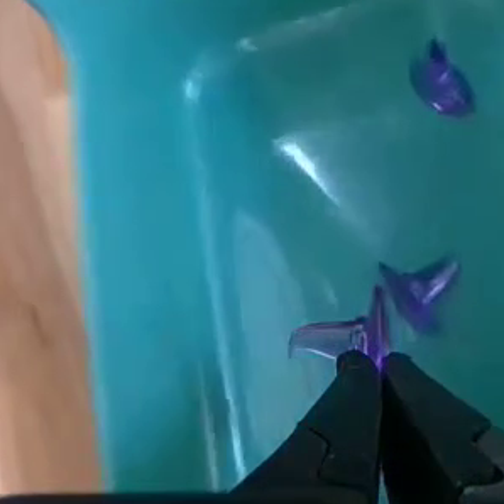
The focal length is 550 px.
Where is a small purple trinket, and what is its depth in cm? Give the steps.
Position in the image: (440, 82)
Opposite edges: (421, 97), (458, 70)
Size in pixels = √((458 − 421)² + (97 − 70)²) = 46 px
Real size ≈ 1.6 cm
Distance from the camera = focal length × real size ÷ size in pixels = 550 × 1.6 ÷ 46 = 19.1 cm
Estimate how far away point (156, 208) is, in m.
0.168
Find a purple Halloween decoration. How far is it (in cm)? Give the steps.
Position in the image: (416, 286)
Opposite edges: (419, 270), (426, 333)
Size in pixels = √((426 − 419)² + (333 − 270)²) = 63 px
Real size ≈ 1.9 cm
Distance from the camera = focal length × real size ÷ size in pixels = 550 × 1.9 ÷ 63 = 16.6 cm
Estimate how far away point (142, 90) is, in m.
0.175
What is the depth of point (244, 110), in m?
0.197
